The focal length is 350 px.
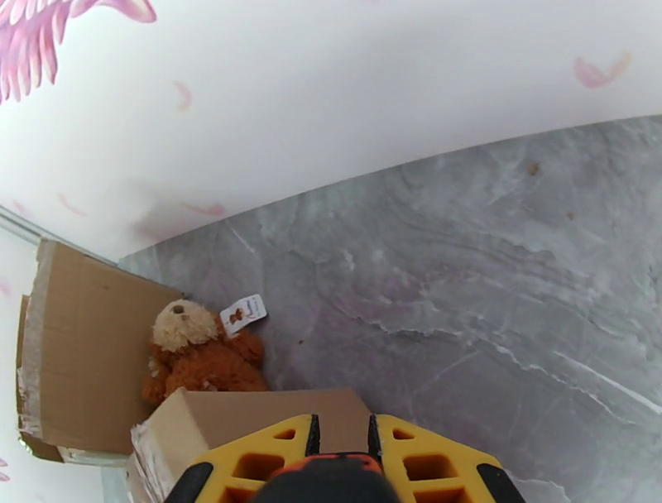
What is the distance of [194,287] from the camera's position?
45.2 centimetres

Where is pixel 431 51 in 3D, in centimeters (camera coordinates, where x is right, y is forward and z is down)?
(6.8, 22.3, -15.3)

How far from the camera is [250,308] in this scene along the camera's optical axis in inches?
14.65

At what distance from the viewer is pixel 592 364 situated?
198mm

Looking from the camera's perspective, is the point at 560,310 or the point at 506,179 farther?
the point at 506,179

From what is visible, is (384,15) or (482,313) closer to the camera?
(384,15)

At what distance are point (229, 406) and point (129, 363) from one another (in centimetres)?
21.7

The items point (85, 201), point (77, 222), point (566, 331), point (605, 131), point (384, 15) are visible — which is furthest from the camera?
point (77, 222)

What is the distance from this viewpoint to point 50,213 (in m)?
0.443

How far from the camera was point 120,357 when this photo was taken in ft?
0.989

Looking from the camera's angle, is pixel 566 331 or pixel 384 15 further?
pixel 566 331

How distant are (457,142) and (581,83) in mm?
144

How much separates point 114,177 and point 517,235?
464 mm

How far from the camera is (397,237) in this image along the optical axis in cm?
32.4

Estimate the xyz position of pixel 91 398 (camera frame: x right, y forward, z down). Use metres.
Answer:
(-0.241, 0.242, 0.139)

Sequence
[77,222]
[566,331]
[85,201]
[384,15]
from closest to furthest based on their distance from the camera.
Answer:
[384,15], [566,331], [85,201], [77,222]

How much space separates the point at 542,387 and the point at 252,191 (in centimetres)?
36.6

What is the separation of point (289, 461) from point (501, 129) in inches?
12.63

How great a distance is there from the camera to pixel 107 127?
288 mm

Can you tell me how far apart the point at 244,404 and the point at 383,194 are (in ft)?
0.801

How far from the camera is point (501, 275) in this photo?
0.263 m

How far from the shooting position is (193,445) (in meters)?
0.142

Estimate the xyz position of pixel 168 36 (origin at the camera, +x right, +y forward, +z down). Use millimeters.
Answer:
(-136, 204, -170)
